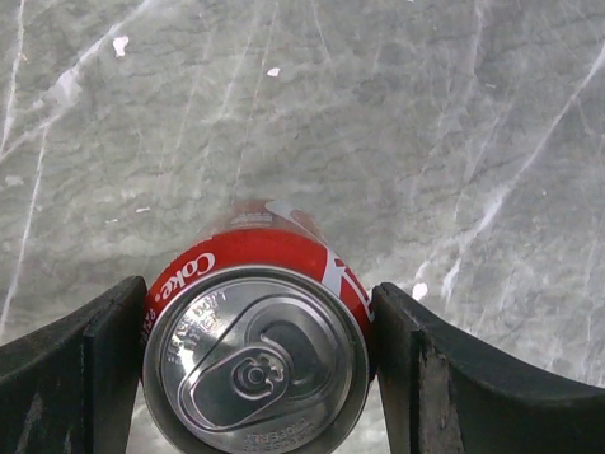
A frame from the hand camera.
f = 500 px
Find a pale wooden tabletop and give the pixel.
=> no pale wooden tabletop in this image
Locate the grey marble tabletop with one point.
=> <502, 118>
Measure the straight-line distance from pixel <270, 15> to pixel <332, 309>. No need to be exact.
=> 18 centimetres
